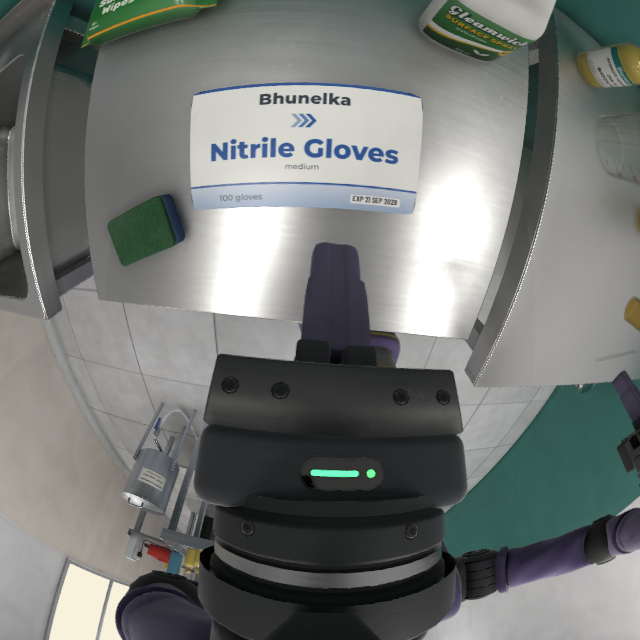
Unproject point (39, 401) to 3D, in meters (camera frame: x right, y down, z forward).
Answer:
(-2.055, 0.597, 1.178)

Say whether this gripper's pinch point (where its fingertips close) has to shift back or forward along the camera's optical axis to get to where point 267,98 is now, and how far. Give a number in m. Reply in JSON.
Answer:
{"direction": "forward", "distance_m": 0.054}

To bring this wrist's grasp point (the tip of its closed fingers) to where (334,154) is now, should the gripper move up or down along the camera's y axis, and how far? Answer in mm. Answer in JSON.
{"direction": "up", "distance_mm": 115}

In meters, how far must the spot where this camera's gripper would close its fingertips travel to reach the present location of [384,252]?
0.211

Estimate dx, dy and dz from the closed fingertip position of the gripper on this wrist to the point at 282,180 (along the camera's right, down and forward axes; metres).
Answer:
(-0.040, -0.094, 0.093)

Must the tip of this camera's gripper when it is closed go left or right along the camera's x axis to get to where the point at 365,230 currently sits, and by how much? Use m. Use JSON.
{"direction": "right", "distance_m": 0.047}

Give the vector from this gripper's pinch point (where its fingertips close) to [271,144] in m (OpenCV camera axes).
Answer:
(-0.049, -0.124, 0.077)

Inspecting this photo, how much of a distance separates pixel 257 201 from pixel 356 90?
0.137 meters

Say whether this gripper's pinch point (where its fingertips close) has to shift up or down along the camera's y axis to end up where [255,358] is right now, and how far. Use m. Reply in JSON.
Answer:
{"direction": "down", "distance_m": 0.040}

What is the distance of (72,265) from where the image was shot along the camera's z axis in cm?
43.3

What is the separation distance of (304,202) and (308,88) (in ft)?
0.357

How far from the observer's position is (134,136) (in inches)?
9.21

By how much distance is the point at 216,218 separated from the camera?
29.6cm

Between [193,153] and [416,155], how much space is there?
0.674ft

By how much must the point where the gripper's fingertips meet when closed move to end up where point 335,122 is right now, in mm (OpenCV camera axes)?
(7, -141, 67)

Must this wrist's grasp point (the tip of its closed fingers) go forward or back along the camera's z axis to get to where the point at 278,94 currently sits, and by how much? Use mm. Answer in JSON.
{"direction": "forward", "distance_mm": 53}

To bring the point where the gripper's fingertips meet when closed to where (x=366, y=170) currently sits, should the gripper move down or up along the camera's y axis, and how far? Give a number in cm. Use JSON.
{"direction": "up", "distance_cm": 10.3}

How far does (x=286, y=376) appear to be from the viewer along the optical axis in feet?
0.226

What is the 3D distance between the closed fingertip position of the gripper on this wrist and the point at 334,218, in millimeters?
193

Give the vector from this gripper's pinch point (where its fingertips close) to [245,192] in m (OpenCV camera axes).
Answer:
(-0.074, -0.086, 0.097)
